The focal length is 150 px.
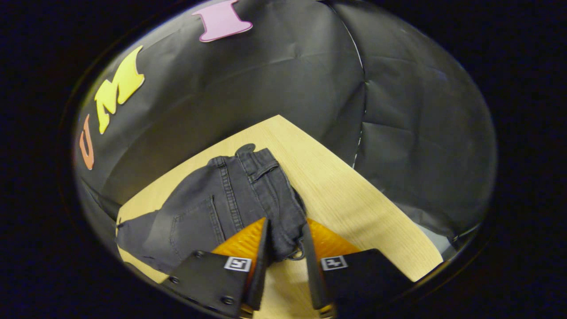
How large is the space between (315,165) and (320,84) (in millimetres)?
374

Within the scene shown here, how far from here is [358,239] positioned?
103mm

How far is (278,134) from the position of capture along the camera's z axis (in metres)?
0.330

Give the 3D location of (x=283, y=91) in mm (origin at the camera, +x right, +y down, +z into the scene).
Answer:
(-4, -269, 410)

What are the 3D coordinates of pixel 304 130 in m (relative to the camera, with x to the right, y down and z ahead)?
(0.075, -0.138, 0.504)

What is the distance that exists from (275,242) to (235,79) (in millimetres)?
450

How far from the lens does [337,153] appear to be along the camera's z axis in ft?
2.109

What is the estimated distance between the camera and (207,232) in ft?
0.433

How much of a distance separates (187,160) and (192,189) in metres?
0.321

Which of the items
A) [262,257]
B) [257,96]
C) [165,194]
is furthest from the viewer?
[257,96]

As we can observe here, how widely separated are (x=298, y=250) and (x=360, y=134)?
678mm

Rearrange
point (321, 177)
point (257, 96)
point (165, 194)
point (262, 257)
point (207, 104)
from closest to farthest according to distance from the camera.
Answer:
point (262, 257) < point (321, 177) < point (165, 194) < point (207, 104) < point (257, 96)

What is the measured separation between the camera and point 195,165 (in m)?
0.349

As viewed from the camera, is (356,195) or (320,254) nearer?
(320,254)

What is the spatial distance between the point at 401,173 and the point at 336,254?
744mm

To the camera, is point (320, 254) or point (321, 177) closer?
point (320, 254)

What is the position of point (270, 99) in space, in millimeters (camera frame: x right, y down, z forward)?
(-46, -236, 420)

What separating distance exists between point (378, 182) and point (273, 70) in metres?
0.830

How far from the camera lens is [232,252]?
2.84 inches

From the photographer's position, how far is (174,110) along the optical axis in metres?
0.300

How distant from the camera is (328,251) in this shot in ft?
0.241

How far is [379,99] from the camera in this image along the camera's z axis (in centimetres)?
41.9

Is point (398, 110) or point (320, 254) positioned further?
point (398, 110)
